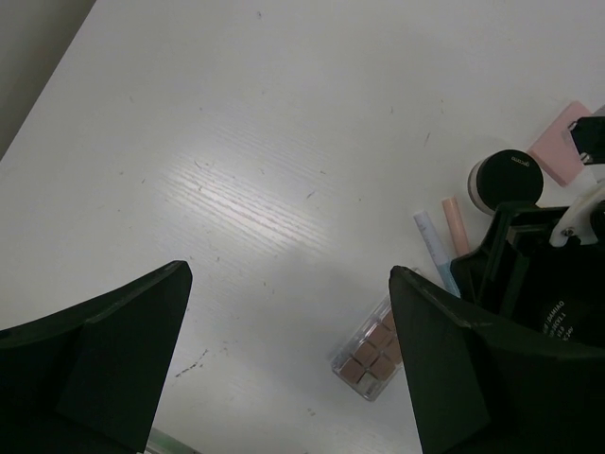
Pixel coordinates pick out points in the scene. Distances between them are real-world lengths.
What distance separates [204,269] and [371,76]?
258 mm

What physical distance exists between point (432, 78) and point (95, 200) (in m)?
0.36

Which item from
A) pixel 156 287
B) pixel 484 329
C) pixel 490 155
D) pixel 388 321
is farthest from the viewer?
pixel 490 155

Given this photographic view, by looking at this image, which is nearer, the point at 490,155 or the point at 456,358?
the point at 456,358

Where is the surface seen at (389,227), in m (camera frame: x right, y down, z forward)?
(0.087, -0.003, 0.372)

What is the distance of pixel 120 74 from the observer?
374 millimetres

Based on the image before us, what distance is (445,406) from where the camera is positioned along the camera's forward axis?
0.09m

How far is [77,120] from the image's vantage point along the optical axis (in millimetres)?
370

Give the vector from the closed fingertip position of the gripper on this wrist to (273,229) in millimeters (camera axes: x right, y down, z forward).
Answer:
(-22, -18, 219)

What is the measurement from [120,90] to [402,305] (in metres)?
0.37

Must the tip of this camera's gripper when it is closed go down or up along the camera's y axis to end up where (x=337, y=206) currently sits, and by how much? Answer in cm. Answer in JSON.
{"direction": "up", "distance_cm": 4.0}

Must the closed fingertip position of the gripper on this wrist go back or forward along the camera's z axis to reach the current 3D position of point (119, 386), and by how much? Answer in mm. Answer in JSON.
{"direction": "back", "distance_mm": 54}

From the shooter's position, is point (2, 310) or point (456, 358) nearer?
point (456, 358)

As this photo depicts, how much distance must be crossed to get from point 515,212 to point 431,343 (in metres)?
0.14

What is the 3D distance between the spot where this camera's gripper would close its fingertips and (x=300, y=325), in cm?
22.7

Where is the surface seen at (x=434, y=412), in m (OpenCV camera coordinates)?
(0.036, 0.050, 0.101)

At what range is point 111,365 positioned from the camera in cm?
9.1

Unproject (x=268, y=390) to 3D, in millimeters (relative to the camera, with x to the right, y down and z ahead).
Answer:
(-33, 155, 358)

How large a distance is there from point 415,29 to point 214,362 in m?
0.40

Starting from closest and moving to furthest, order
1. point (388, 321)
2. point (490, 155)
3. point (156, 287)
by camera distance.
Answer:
1. point (156, 287)
2. point (388, 321)
3. point (490, 155)

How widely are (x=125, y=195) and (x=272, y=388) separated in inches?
9.38

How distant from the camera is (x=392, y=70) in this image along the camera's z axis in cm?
38.2

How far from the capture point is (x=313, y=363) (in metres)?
0.36

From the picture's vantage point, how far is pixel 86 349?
80 mm

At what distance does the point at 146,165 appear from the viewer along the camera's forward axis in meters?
0.37

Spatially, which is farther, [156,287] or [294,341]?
[294,341]

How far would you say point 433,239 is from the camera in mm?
370
